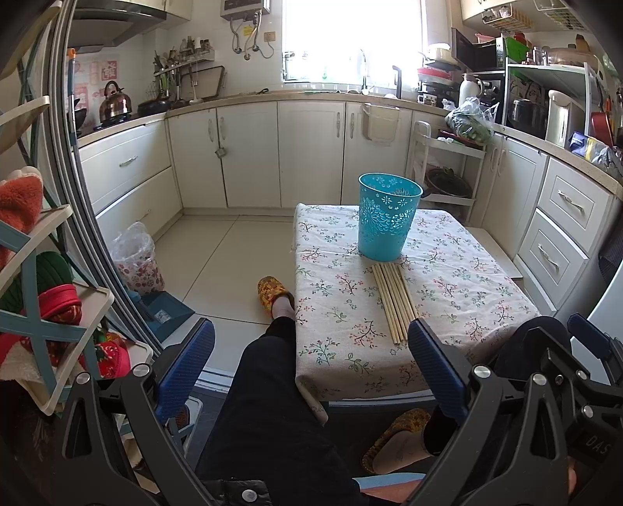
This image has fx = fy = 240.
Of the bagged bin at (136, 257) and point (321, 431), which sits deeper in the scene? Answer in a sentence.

I'd go with the bagged bin at (136, 257).

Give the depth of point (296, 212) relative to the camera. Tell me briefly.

Approximately 26.7 in.

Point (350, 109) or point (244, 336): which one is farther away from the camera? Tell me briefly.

Point (350, 109), I'd say.

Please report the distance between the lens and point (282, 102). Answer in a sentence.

The depth is 43.4 in.

